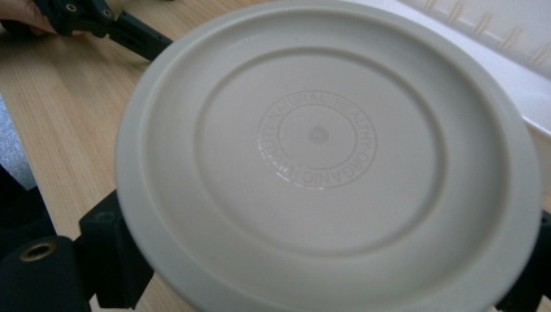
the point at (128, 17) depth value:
7.8 inches
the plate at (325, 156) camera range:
3.1 inches
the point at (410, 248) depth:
2.5 inches
